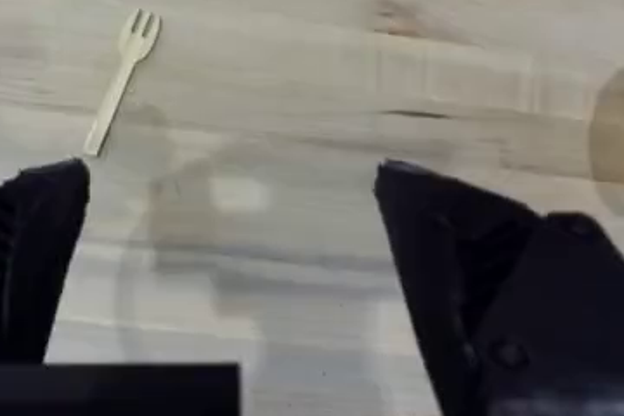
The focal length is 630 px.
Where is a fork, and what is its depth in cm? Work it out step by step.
Position in the image: (139, 35)
Edge pixels: (83, 147), (151, 12)
Size in pixels = √((151 - 83)² + (147 - 12)²) = 151 px
True size ≈ 11.0 cm
Depth = focal length · true size / size in pixels = 630 · 11.0 / 151 = 45.9 cm
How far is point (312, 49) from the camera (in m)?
0.477
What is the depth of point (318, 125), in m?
0.474
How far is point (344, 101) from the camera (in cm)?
47.6
